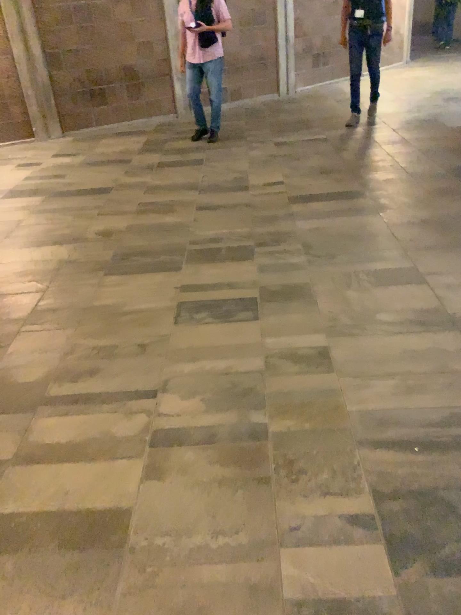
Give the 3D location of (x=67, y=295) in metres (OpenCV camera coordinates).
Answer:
(-0.95, -0.03, 3.01)

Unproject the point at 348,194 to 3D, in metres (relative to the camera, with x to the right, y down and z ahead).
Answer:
(0.96, -0.85, 4.12)

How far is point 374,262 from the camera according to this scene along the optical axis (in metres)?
3.05

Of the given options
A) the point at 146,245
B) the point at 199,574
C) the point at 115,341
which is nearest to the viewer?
the point at 199,574

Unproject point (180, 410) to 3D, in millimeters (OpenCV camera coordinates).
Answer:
(-198, 442, 2057)

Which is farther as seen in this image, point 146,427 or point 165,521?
point 146,427

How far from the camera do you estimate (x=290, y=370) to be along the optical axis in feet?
7.31

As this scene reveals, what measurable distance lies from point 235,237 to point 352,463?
2.09m

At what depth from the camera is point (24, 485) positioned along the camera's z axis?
179 cm

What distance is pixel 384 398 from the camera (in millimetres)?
2012

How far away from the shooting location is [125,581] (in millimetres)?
1445

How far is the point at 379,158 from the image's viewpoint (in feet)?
16.1

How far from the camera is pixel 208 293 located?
2.89 metres

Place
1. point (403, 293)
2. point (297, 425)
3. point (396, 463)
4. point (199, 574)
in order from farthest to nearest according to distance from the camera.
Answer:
point (403, 293) → point (297, 425) → point (396, 463) → point (199, 574)

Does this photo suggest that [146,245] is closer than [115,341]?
No

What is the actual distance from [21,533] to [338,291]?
188 centimetres

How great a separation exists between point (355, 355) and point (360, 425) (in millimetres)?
433

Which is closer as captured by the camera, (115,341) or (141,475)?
(141,475)

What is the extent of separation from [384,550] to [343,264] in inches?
73.1

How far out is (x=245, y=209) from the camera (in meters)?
4.03

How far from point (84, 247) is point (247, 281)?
1.32 meters

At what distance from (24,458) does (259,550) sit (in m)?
0.95

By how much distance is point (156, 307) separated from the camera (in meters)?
2.80
